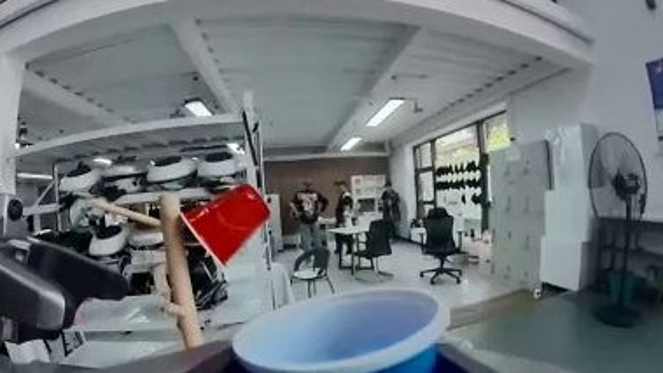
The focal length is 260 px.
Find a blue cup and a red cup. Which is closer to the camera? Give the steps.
Blue cup: at (341, 368), depth ≈ 5.0 cm
Red cup: at (237, 212), depth ≈ 25.8 cm
Comparison: 5.0 < 25.8
Closer: blue cup
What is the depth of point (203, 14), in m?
1.394
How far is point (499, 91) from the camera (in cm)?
336.4
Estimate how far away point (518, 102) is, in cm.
314.2
